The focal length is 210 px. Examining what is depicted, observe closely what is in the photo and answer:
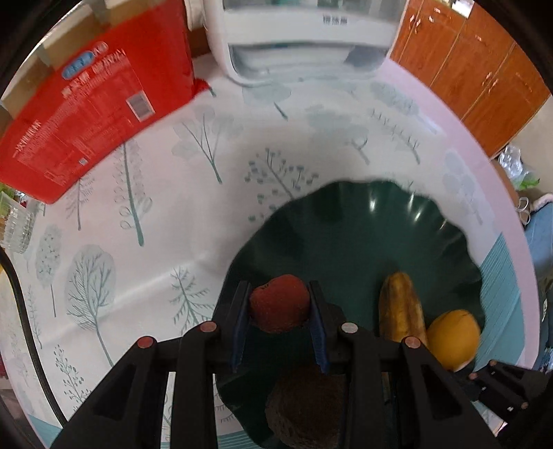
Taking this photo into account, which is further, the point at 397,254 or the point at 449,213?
the point at 449,213

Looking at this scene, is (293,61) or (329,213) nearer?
(329,213)

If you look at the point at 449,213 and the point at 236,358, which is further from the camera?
the point at 449,213

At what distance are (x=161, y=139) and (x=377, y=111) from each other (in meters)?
0.27

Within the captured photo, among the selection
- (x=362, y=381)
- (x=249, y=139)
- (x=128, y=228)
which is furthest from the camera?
(x=249, y=139)

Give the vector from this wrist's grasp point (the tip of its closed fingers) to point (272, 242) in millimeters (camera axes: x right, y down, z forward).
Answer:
(-2, -29, 11)

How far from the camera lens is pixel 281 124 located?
204mm

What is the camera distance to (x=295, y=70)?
22.3cm

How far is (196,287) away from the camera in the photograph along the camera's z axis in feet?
0.51

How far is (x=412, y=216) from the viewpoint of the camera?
153 millimetres

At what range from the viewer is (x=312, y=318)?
0.10 m

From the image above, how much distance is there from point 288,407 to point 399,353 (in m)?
0.06

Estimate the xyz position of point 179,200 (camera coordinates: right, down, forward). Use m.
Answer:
(-0.086, -0.030, 0.176)

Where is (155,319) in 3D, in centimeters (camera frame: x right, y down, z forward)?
(-9.8, 7.0, 14.4)

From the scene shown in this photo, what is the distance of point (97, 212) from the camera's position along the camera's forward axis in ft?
0.56

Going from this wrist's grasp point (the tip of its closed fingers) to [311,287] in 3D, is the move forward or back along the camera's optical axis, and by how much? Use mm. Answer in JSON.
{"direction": "back", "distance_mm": 21}

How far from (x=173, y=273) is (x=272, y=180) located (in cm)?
11.6

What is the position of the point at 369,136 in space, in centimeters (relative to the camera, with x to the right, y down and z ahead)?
(10.6, -10.8, 20.2)

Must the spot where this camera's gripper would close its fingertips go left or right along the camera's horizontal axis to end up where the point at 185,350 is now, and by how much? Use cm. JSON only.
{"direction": "left", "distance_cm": 3.2}

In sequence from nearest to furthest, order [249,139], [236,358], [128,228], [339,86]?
[236,358] < [128,228] < [249,139] < [339,86]

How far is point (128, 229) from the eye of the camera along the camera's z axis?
167 mm

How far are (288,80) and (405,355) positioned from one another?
306mm

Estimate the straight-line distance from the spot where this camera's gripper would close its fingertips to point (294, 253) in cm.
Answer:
2.9

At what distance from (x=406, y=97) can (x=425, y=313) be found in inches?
12.39

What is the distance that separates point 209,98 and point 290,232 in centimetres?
20.8

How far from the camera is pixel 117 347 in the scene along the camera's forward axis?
133 mm

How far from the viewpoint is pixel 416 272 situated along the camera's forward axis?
0.15 m
